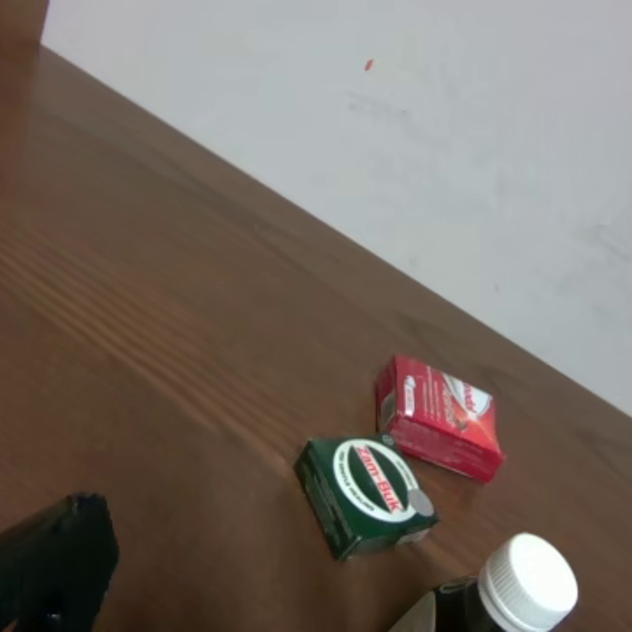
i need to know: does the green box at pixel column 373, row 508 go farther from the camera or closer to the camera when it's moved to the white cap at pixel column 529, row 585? Closer.
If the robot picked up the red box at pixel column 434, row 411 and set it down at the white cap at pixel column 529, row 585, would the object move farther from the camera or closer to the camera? Closer.
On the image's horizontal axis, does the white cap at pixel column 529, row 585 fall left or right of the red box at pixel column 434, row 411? Right.
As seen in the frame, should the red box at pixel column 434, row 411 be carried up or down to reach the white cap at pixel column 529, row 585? Down.
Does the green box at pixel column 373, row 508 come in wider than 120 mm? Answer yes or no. No.
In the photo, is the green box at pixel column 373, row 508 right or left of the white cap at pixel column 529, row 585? Left.
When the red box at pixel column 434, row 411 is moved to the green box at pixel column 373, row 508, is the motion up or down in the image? Down.
